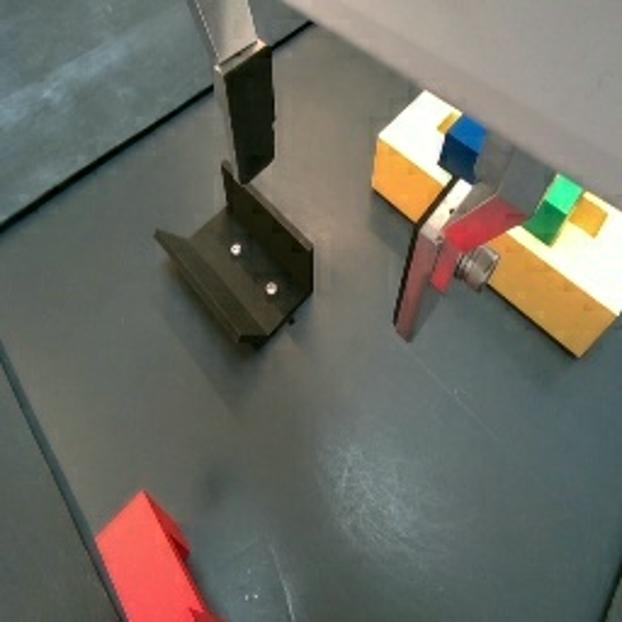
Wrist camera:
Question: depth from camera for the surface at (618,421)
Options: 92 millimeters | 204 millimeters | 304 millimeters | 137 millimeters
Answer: 304 millimeters

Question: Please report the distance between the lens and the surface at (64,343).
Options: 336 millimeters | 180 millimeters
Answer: 336 millimeters

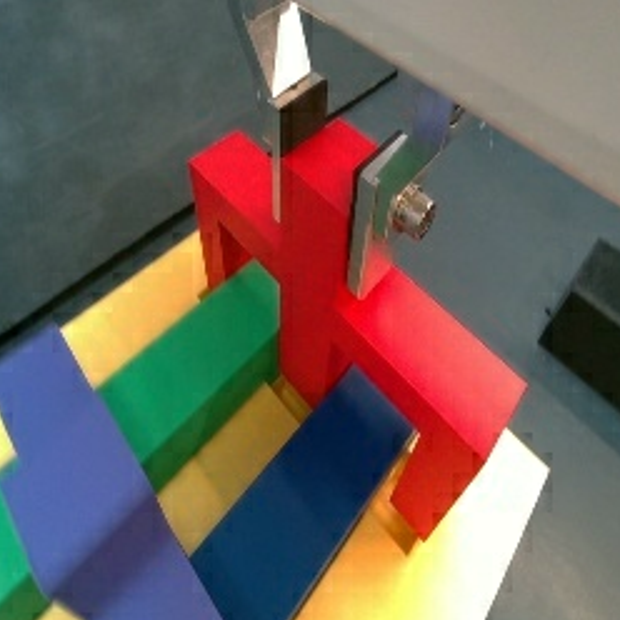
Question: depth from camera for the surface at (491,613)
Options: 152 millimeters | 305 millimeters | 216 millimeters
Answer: 216 millimeters

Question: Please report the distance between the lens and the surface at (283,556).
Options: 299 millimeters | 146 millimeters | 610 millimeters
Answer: 146 millimeters

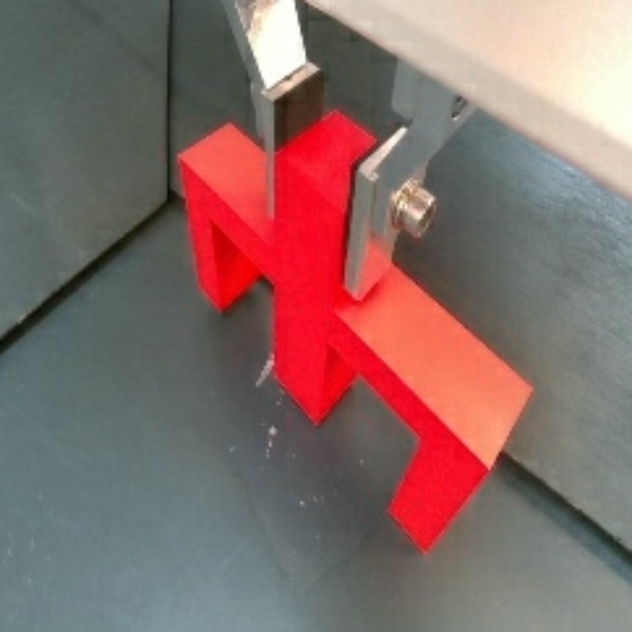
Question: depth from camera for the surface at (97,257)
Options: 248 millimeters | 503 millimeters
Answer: 248 millimeters

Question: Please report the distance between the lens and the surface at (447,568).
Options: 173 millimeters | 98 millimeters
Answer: 173 millimeters

